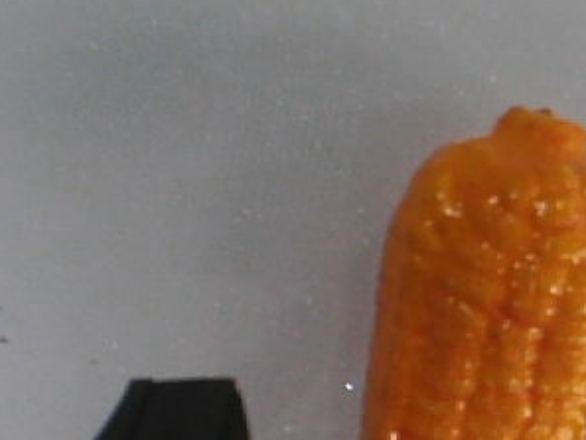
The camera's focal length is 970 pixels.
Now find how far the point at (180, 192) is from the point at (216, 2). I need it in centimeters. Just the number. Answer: 4.1
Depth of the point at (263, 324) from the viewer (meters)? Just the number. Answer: 0.211
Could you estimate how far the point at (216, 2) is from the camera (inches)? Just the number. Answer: 8.2
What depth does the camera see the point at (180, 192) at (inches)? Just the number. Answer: 8.4
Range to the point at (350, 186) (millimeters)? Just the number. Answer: 205
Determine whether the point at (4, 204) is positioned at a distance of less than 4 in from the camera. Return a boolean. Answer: false
